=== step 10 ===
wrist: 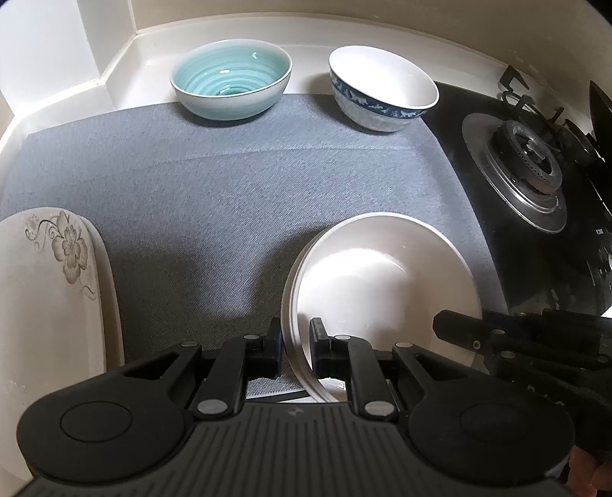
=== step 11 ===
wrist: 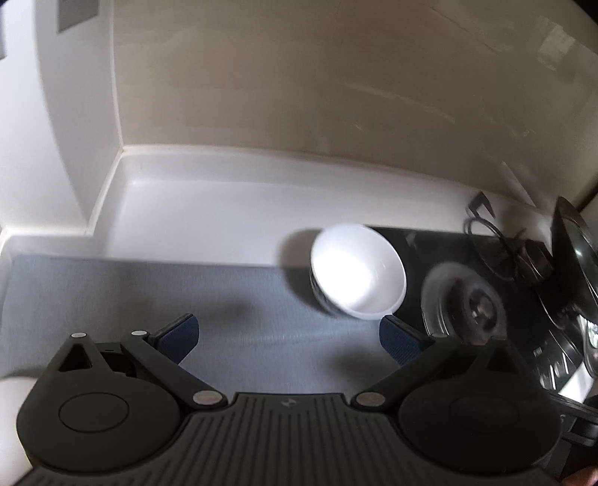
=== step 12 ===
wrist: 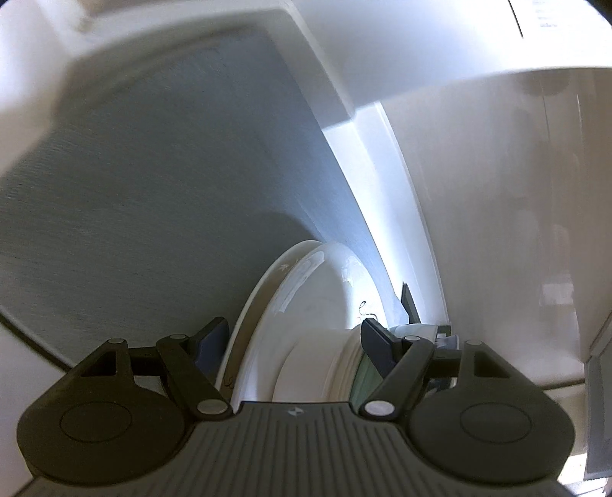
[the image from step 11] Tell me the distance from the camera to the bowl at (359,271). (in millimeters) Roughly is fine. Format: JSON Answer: {"estimate_mm": 337}
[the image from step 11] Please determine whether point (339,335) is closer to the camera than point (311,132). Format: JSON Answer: {"estimate": true}
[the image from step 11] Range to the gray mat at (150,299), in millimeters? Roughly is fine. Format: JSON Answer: {"estimate_mm": 272}
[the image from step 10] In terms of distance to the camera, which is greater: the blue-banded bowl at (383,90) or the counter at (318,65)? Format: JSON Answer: {"estimate": "counter"}
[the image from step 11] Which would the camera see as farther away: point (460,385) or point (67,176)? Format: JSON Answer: {"estimate": "point (67,176)"}
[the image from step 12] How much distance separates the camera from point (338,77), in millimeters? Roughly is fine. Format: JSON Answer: {"estimate_mm": 259}
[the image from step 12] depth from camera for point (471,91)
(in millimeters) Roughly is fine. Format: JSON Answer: {"estimate_mm": 324}
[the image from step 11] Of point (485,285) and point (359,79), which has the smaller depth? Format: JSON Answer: {"estimate": "point (359,79)"}
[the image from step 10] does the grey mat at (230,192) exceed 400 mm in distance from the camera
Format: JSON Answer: {"estimate": false}
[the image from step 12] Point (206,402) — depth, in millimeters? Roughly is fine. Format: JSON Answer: {"estimate_mm": 61}
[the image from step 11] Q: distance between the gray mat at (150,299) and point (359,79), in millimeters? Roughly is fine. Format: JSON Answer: {"estimate_mm": 370}
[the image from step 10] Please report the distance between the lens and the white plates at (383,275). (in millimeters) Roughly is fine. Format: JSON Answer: {"estimate_mm": 178}
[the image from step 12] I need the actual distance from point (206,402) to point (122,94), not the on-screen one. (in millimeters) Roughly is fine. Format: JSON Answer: {"estimate_mm": 133}
